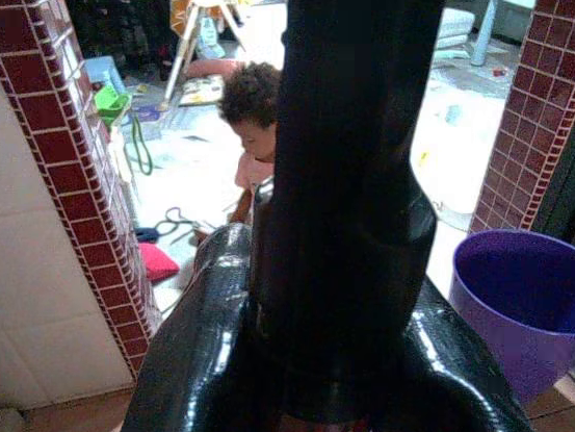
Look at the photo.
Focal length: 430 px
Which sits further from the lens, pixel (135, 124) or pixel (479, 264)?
Pixel (135, 124).

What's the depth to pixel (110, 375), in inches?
Around 36.5 inches.

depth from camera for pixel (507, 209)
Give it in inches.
Around 41.8 inches.

